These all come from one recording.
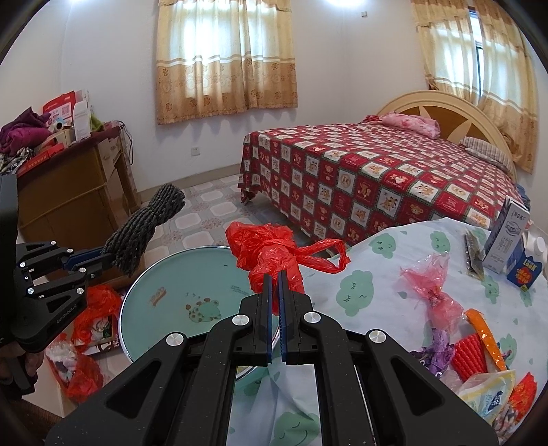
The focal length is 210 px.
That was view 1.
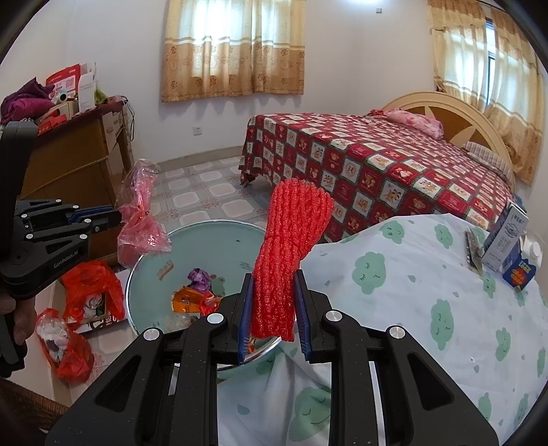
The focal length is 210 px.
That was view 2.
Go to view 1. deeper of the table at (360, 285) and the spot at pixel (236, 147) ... the spot at pixel (236, 147)
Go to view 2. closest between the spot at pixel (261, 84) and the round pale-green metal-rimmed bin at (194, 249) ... the round pale-green metal-rimmed bin at (194, 249)
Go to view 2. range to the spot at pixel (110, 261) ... 0.8 meters
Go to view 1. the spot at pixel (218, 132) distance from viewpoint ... 1.9 meters
